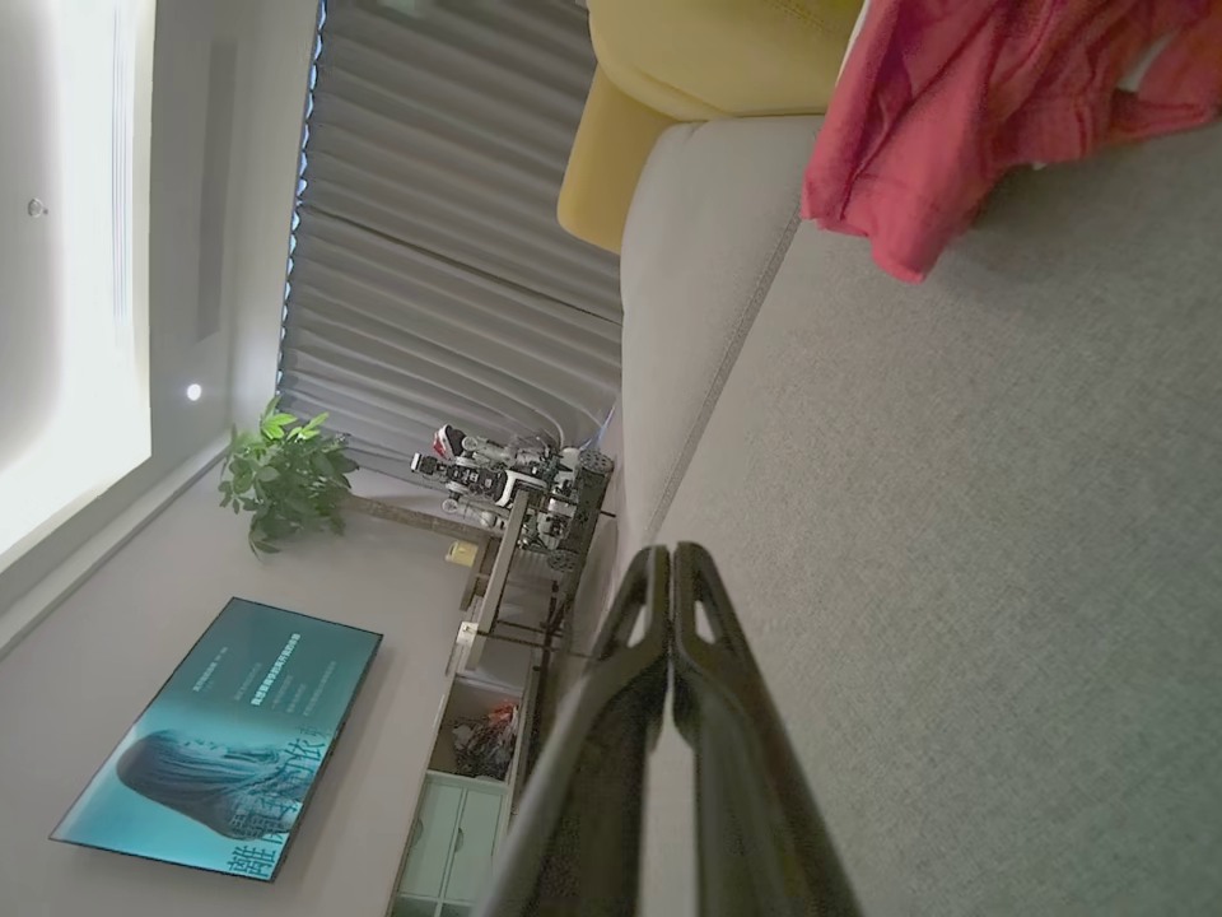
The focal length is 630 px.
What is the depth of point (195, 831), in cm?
219.8
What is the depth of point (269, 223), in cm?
362.4
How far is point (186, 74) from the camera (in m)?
2.82
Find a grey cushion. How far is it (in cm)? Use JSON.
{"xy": [1077, 498], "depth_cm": 16.8}
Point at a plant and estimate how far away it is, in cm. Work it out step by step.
Location: (285, 466)
Opposite edges: (269, 553), (300, 424)
Apparent size = √((300 - 269)² + (553 - 424)²) = 133 px
True size ≈ 76.5 cm
Distance from the camera = focal length · true size / apparent size = 630 · 76.5 / 133 = 362.4 cm
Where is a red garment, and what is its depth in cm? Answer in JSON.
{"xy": [975, 93], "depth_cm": 17.0}
